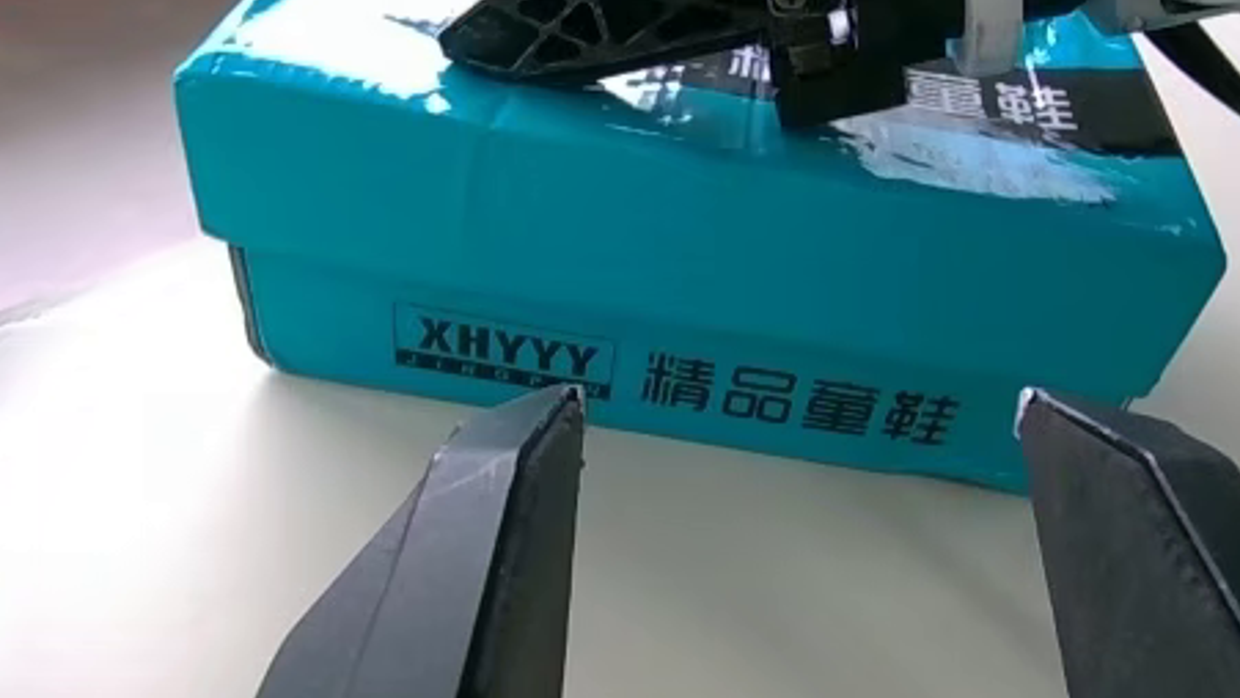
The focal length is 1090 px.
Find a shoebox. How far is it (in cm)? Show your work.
Location: (845, 292)
Opposite edges: (176, 80), (1216, 279)
Span in pixels = √((1216 - 176)² + (279 - 80)²) = 1059 px
True span ≈ 19.9 cm
Depth = focal length × true span / span in pixels = 1090 × 19.9 / 1059 = 20.5 cm
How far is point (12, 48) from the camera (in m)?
0.326
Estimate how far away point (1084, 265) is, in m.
0.213
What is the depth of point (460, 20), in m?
0.202
